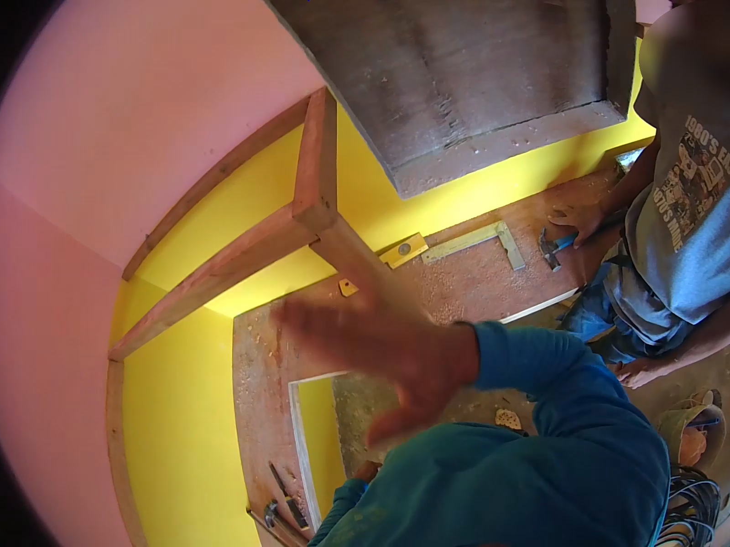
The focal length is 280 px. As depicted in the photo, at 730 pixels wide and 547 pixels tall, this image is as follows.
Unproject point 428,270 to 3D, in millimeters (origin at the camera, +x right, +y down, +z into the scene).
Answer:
(174, -7, 755)

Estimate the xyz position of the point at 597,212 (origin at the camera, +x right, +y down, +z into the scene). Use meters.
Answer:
(0.537, -0.146, 0.479)

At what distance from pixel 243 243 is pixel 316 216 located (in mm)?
91

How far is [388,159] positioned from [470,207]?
0.257 metres

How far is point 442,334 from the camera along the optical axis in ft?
0.693

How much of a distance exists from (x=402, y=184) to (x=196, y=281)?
53.5cm

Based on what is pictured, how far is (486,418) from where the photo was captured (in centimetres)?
109.3

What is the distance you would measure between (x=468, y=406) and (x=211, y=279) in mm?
1241

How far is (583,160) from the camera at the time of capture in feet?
1.847

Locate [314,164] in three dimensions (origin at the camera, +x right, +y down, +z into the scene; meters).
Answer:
(-0.053, -0.110, 0.268)

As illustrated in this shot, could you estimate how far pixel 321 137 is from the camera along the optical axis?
29.8cm

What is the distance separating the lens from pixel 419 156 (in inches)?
27.74

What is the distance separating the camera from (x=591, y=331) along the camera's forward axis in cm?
58.9

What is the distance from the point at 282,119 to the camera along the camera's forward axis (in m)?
0.429

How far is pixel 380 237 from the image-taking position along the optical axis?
2.595 ft

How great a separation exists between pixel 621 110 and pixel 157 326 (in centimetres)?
116.7

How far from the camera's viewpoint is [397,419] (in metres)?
0.168
